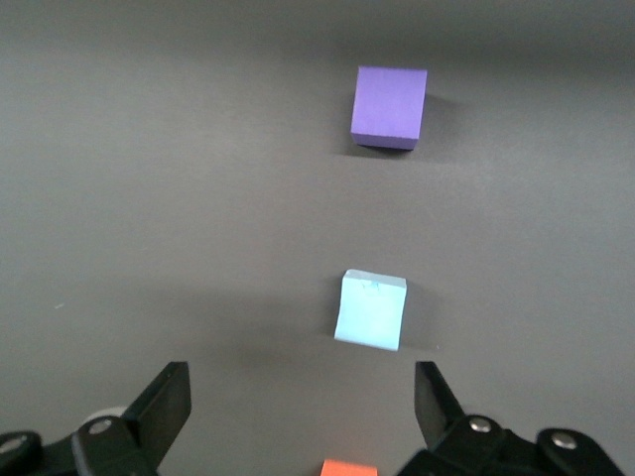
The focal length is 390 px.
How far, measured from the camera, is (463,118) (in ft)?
1.274

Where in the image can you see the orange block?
[348,468]

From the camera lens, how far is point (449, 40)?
15.22 inches

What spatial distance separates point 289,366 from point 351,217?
18.2 centimetres

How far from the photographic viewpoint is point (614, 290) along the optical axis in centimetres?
37.2

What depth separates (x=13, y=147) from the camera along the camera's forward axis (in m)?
0.484

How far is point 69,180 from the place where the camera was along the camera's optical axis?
0.472 metres

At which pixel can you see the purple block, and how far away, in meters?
(388, 107), 0.345 meters

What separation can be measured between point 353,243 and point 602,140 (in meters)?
0.261

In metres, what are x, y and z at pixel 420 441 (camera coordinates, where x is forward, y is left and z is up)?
(0.414, -0.109, -0.220)

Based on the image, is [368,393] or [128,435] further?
[368,393]

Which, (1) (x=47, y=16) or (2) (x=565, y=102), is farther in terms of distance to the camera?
(1) (x=47, y=16)

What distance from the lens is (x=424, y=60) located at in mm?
392

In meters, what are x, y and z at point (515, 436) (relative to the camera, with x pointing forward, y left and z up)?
(0.110, -0.056, -0.057)

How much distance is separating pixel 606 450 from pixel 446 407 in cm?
39.8

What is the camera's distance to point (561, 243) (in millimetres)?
378

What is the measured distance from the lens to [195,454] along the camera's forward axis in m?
0.462

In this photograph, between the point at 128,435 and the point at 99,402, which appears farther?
the point at 99,402

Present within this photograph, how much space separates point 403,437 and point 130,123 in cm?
47.7
